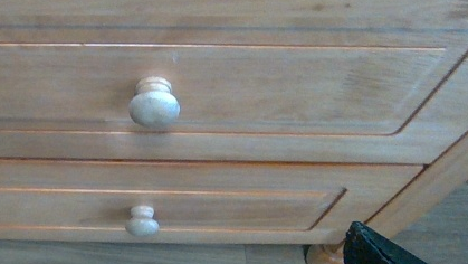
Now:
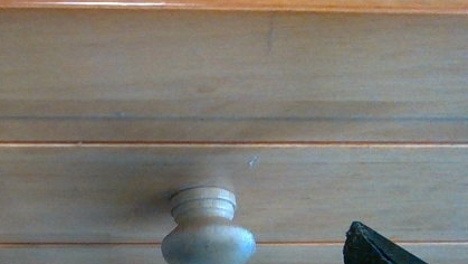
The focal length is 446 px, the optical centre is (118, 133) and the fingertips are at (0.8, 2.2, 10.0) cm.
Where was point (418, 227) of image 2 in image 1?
[291, 116]
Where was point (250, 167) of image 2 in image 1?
[174, 61]
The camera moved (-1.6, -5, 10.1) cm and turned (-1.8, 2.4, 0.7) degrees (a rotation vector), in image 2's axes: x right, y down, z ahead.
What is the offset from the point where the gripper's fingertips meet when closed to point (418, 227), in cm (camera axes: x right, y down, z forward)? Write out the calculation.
In image 1: (291, 116)
Lens distortion: small
Corrected for the turn = (291, 116) rotated by (1.8, -2.4, -0.7) degrees = (270, 100)
Parallax in x = 270 - 418 = -148 px
Pixels from centre = 270 - 118 = 152 px
Depth = (focal length * move right - pixels from centre * move ahead) / parallax = (446 * (-1.6) - 152 * 10.1) / (-148) = (-713.6 - 1535.2) / (-148) = -2248.8 / (-148) = 15.2 cm
Right of the camera: about 10.4 cm
Down from the camera: about 3.3 cm
From the fingertips = (right, down, depth) - fingertips = (10.4, 3.3, 15.2) - (0.8, 2.2, 10.0) = (9.6, 1.1, 5.2) cm
Between the fingers? no
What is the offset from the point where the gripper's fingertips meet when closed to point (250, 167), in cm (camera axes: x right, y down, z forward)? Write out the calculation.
In image 1: (174, 61)
Lens distortion: small
Corrected for the turn = (174, 61) rotated by (1.8, -2.4, -0.7) degrees = (154, 46)
Parallax in y = 46 - 167 = -121 px
Pixels from centre = 46 - 133 = -87 px
Depth = (focal length * move down - pixels from centre * move ahead) / parallax = (446 * (-5) - (-87) * 10.1) / (-121) = (-2230 - (-878.7)) / (-121) = -1351.3 / (-121) = 11.2 cm
Right of the camera = (x - centre x) * depth / focal length = (250 - 118) * 11.2 / 446 = 3.3 cm
Down from the camera = (y - centre y) * depth / focal length = (167 - 133) * 11.2 / 446 = 0.9 cm
From the fingertips = (right, down, depth) - fingertips = (3.3, 0.9, 11.2) - (0.8, 2.2, 10.0) = (2.5, -1.3, 1.2) cm
Between the fingers? no
